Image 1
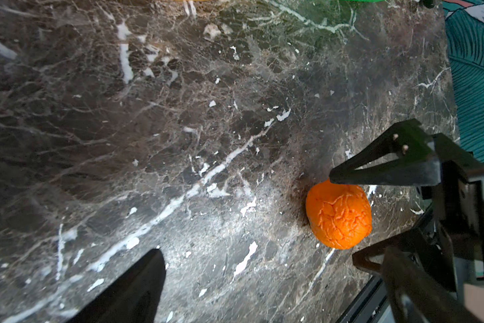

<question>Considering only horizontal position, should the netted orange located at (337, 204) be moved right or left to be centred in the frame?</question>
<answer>Left</answer>
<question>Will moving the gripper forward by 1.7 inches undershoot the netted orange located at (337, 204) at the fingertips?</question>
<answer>Yes</answer>
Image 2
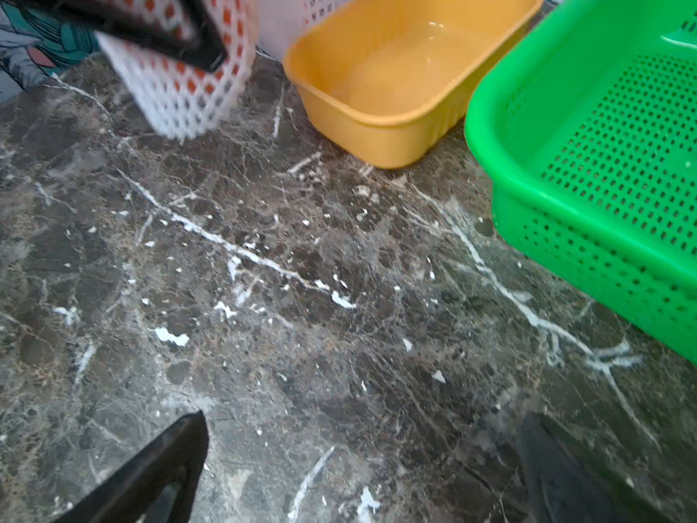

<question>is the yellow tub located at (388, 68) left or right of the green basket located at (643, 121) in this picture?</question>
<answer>Left</answer>
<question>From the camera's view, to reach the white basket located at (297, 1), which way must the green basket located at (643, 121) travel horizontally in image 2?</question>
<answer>Left</answer>
